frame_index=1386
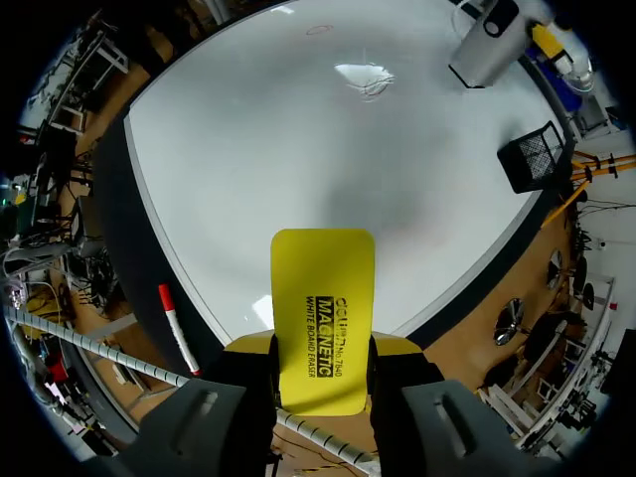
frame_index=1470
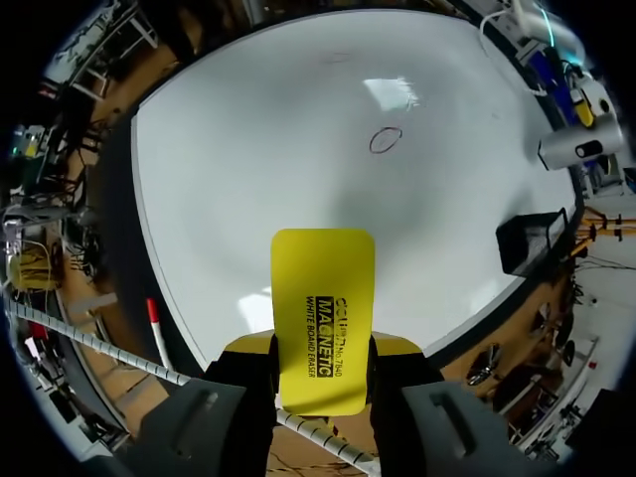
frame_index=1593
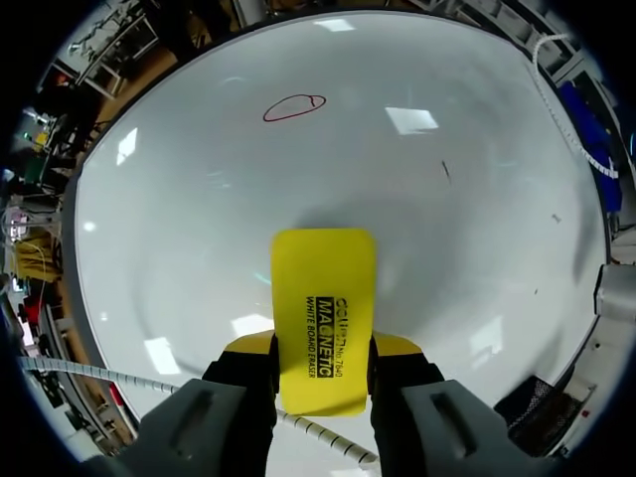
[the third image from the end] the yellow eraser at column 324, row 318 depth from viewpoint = 3.4 inches
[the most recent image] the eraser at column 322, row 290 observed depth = 3.4 inches
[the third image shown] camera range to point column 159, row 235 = 5.1 inches
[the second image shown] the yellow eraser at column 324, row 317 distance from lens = 3.4 inches
